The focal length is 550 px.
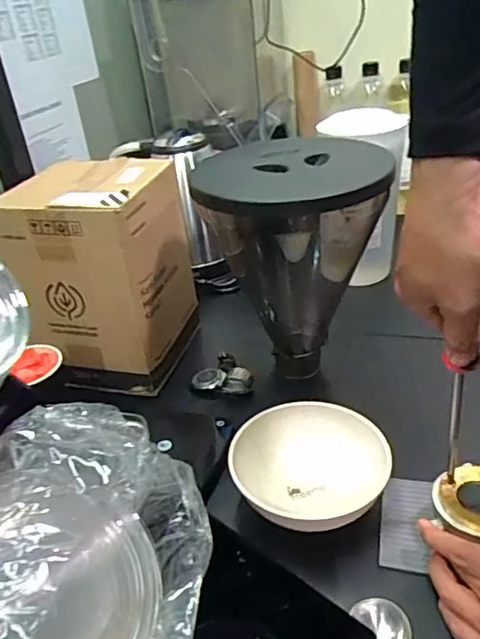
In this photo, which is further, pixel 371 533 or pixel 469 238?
pixel 371 533

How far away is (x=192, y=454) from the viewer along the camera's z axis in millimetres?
573

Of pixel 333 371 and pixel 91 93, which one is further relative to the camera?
pixel 91 93

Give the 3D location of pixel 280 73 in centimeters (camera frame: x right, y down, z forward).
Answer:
(8.2, -50.0, 114.3)

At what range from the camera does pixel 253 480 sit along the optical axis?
529 mm

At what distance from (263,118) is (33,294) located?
601mm

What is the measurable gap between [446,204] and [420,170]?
0.93 inches

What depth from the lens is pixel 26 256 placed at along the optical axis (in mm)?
610

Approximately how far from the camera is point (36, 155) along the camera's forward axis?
2.708 feet

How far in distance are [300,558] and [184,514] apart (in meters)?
0.258

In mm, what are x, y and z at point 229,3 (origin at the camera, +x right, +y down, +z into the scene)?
(-19, -541, 962)

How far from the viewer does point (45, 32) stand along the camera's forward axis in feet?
2.695

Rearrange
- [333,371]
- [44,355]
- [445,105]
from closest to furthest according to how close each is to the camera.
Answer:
[445,105] → [44,355] → [333,371]

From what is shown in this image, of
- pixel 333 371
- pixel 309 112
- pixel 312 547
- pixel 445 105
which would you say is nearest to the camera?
pixel 445 105

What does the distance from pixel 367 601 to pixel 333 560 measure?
0.180 ft

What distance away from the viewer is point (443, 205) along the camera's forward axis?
31.0 centimetres

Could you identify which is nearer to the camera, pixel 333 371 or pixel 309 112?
pixel 333 371

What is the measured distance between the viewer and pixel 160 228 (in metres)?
0.653

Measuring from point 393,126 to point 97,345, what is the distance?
496 mm

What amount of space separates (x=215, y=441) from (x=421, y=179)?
1.211 feet

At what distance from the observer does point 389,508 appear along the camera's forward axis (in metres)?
0.505

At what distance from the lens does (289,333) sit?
728 millimetres

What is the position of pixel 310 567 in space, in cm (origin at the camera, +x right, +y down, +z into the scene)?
(5.9, 21.1, 46.4)
